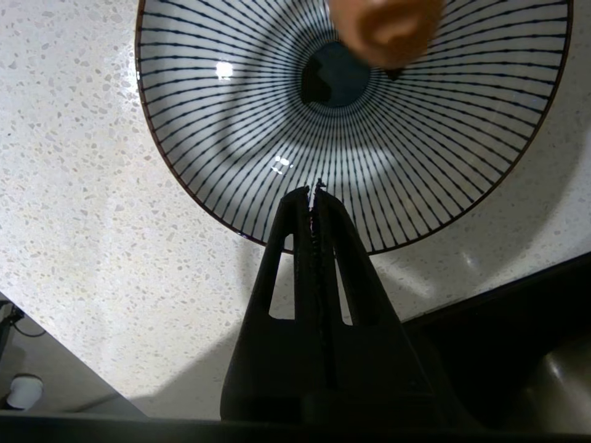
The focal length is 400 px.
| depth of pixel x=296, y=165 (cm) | 21.1 |
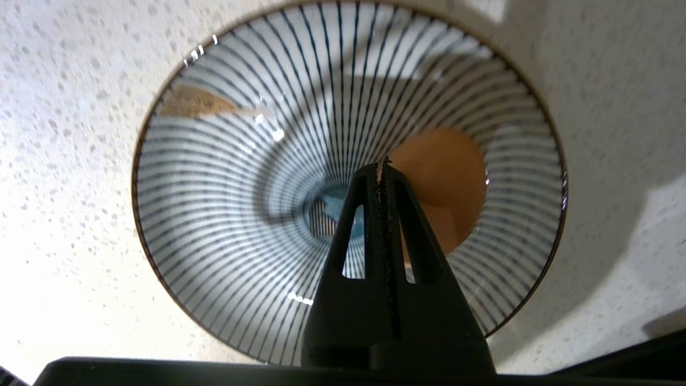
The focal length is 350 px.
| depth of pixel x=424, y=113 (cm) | 14.8 |
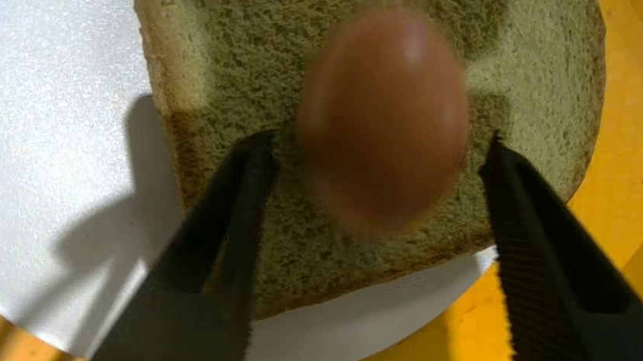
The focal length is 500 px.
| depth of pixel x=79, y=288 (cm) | 13.5 |
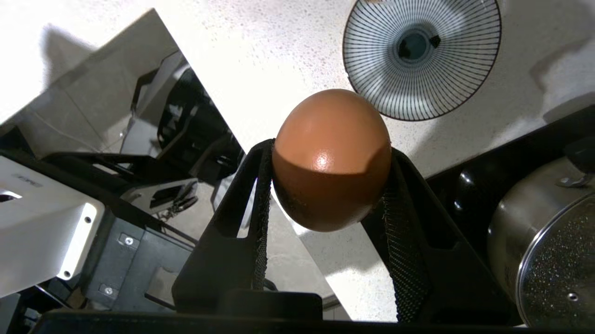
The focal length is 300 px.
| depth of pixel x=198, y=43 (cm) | 40.4 |
